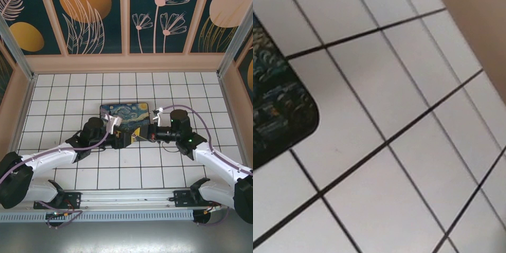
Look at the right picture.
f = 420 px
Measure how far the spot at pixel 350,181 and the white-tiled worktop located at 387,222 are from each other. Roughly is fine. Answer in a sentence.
As the crow flies, the spot at pixel 350,181 to the white-tiled worktop located at 387,222 is 5 cm.
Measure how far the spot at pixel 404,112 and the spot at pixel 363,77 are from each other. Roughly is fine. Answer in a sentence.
As the crow flies, the spot at pixel 404,112 to the spot at pixel 363,77 is 6 cm.
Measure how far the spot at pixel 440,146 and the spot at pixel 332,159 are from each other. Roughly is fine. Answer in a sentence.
As the crow flies, the spot at pixel 440,146 to the spot at pixel 332,159 is 15 cm.
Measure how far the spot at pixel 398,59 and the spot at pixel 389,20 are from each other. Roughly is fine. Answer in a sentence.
As the crow flies, the spot at pixel 398,59 to the spot at pixel 389,20 is 5 cm.
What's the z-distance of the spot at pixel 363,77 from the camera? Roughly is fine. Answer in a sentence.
From where the picture was taken, the spot at pixel 363,77 is about 39 cm away.
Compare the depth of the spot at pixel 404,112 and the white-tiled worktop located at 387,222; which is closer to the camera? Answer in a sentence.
Weighing the spot at pixel 404,112 against the white-tiled worktop located at 387,222 for camera distance, the nearer is the white-tiled worktop located at 387,222.
